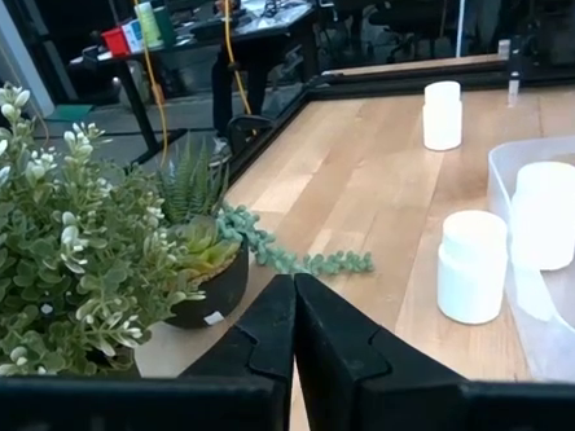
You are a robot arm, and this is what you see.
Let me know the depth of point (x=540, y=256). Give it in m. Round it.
Its depth is about 0.32 m.
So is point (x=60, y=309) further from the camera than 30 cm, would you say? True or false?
False.
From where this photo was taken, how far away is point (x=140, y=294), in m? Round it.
Point (x=140, y=294) sits about 0.18 m away.
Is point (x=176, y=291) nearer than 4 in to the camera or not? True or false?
False.
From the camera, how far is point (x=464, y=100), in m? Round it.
Estimated at 0.63 m.
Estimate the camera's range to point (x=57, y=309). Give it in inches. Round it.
Point (x=57, y=309) sits about 6 in away.
